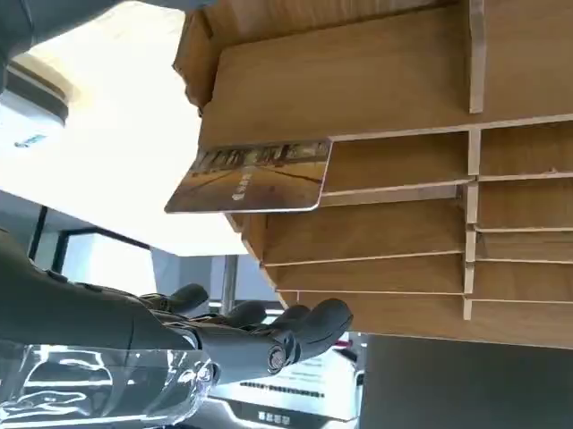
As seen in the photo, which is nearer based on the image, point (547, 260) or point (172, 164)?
point (547, 260)

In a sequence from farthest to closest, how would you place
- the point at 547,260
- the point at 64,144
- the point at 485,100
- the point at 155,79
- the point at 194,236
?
the point at 194,236, the point at 64,144, the point at 155,79, the point at 547,260, the point at 485,100

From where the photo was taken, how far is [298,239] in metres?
0.208

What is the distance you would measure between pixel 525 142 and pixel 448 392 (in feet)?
0.575

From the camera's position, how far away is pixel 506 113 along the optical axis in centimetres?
12.2

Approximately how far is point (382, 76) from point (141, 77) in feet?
0.522

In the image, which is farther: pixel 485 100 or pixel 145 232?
pixel 145 232

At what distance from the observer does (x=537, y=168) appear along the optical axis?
0.448 ft

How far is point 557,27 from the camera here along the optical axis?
0.127 meters

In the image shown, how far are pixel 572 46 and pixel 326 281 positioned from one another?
14.4cm

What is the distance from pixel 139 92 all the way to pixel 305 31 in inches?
5.38

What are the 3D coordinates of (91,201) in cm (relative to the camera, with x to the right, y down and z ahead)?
(-24.5, -1.6, 46.7)

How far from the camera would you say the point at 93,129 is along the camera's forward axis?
29.7cm

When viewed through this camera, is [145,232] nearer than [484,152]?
No

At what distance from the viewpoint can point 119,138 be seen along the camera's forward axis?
311mm

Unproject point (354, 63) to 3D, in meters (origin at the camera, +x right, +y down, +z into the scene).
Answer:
(0.025, -0.056, 0.145)

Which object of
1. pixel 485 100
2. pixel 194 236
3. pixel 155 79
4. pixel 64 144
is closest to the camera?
pixel 485 100

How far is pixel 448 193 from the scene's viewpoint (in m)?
0.179

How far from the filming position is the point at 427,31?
141 mm

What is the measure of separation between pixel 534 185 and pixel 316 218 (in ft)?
0.313

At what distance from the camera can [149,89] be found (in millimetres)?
245

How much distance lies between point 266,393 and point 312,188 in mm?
6923

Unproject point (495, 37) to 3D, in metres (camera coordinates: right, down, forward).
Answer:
(0.068, -0.058, 0.131)
